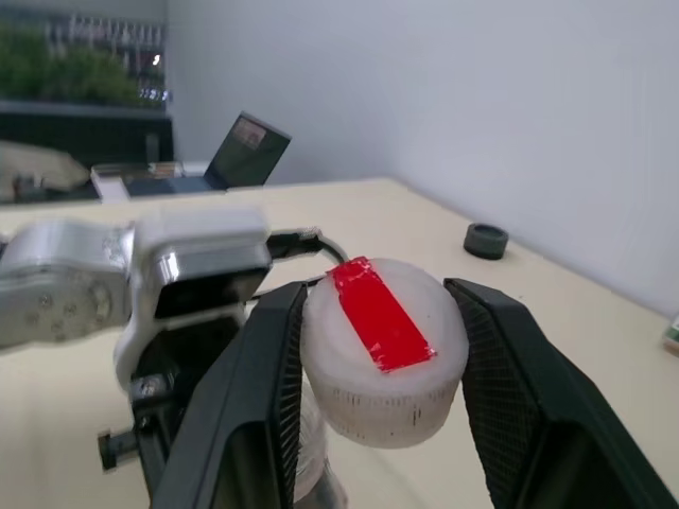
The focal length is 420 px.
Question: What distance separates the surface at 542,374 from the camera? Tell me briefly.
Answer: Depth: 6.3cm.

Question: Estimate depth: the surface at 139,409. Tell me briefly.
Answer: Maybe 17.4cm.

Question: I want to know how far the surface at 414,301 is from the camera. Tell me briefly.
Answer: Depth: 8.7cm.

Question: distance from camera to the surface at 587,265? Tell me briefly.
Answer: Maybe 61.1cm.

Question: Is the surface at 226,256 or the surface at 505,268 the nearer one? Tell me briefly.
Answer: That's the surface at 226,256.

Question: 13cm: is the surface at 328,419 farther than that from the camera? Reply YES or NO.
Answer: NO.

